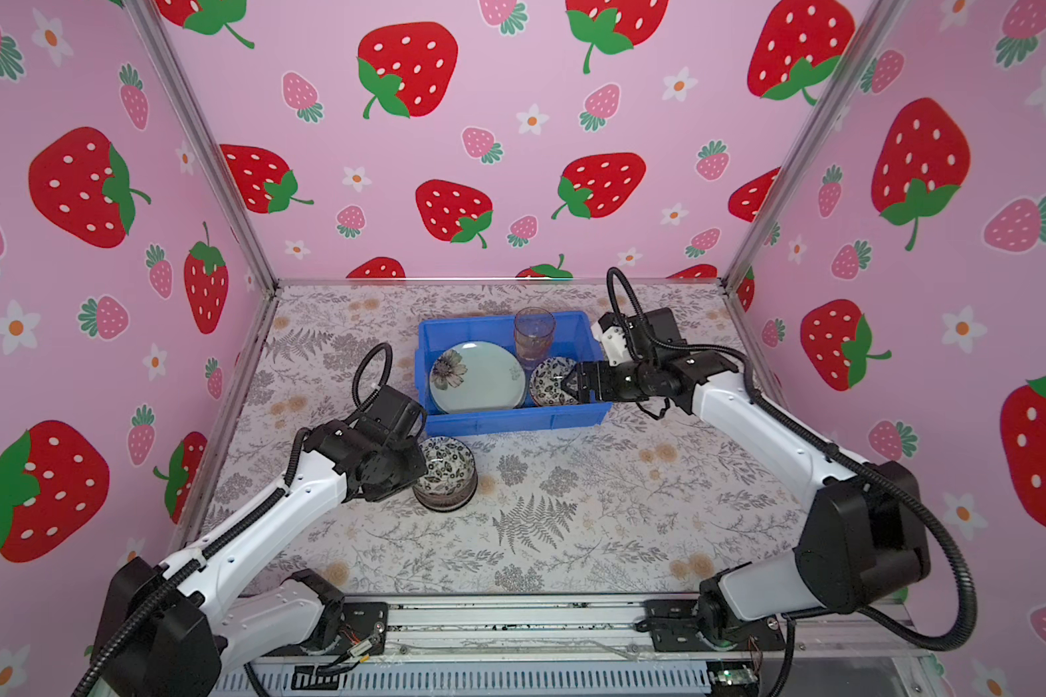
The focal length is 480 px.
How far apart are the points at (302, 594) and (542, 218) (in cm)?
87.7
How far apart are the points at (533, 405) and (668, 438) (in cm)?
28.0
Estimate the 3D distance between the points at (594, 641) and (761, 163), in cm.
97.8
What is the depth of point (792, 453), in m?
0.49
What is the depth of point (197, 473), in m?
0.97
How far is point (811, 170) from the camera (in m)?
0.99
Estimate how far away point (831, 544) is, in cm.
43.9
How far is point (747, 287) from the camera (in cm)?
123.0
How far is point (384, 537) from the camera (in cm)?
85.0
